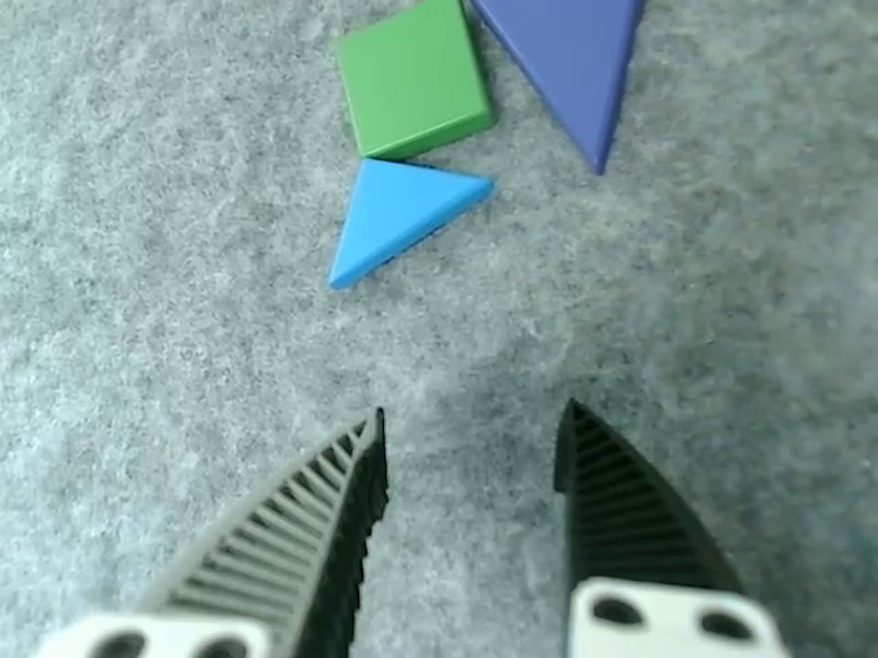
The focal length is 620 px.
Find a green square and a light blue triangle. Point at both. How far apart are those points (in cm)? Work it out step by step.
Green square: at (412, 76), depth ≈ 15.1 cm
Light blue triangle: at (397, 214), depth ≈ 14.9 cm
Offset in the image plane ≈ 3.4 cm
Depth offset = 15.1 − 14.9 = 0.2 cm
Straight-line distance = √(offset in the image plane² + depth offset²) = √(3.4² + 0.2²) = 3.4 cm
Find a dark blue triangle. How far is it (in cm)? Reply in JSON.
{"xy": [570, 47], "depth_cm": 14.4}
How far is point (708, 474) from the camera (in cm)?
13.0
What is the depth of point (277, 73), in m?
0.173
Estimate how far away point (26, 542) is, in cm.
16.7
